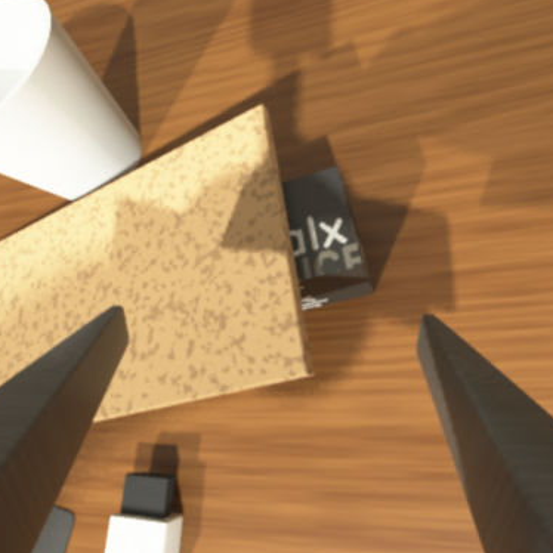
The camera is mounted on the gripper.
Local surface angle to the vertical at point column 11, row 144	8°
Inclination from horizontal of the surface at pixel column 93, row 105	81°
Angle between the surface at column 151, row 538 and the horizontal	0°
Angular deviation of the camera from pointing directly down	25°
